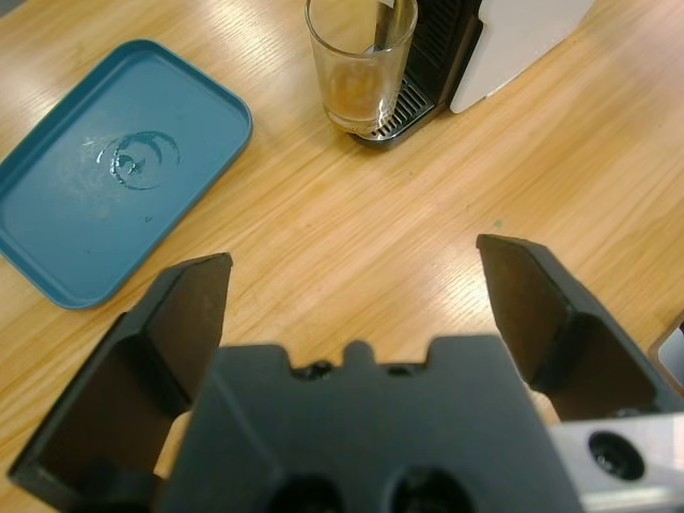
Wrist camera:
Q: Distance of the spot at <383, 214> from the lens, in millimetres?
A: Roughly 292 mm
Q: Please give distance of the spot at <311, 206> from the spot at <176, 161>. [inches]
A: Roughly 5.2 in
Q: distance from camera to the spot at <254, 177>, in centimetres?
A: Roughly 29.5 cm
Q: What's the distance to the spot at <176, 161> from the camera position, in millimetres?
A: Roughly 294 mm
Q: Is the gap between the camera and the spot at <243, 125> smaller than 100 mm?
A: No
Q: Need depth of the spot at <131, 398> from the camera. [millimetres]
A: Roughly 71 mm
